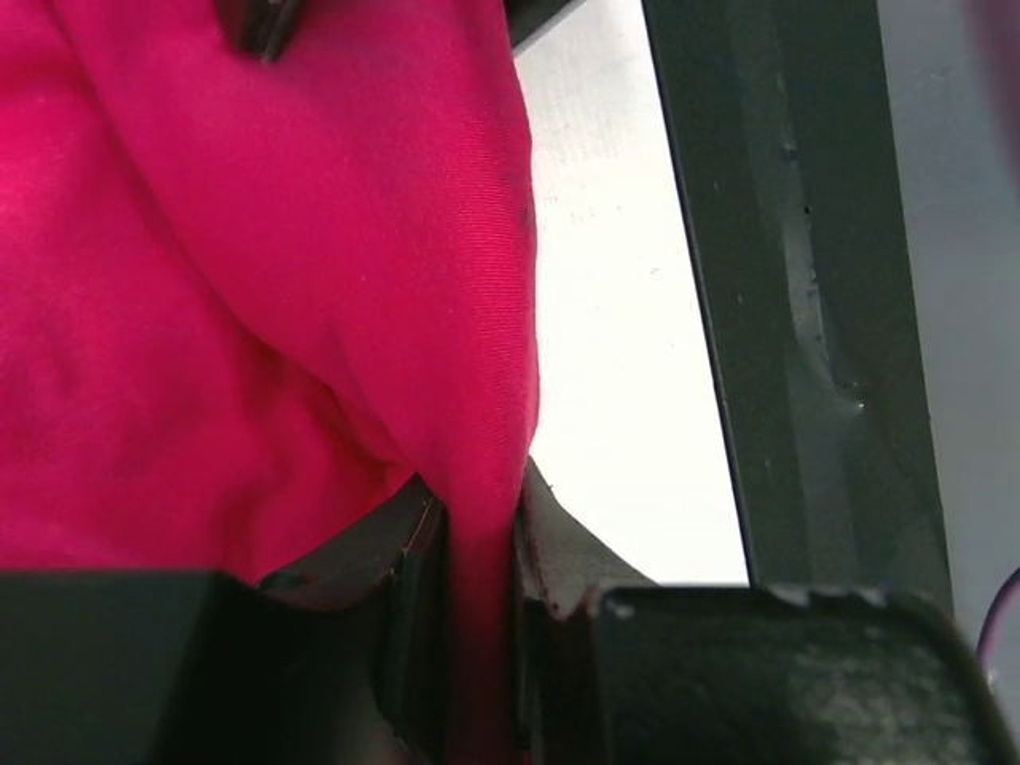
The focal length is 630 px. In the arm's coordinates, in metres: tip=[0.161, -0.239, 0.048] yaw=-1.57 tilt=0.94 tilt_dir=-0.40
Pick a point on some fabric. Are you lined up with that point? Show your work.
Fabric: at (266, 266)
Where the gripper would land if it went straight down: (430, 442)
Offset right in the image ≈ -0.049 m
Offset up in the image ≈ 0.042 m
Image right, in the arm's axes = (cos(yaw), sin(yaw)) = (cos(-1.57), sin(-1.57)) = (0.001, -1.000)
Image up, in the arm's axes = (-sin(yaw), cos(yaw)) = (1.000, 0.001)
Move = offset right × image right + offset up × image up = -0.049 × (0.001, -1.000) + 0.042 × (1.000, 0.001) = (0.042, 0.049) m
New position = tip + move = (0.161, -0.239) + (0.042, 0.049) = (0.203, -0.190) m
Distance to move = √(0.042² + 0.049²) = 0.065 m
Lined up (within 0.02 m)? 0.065 ≥ 0.02, so no
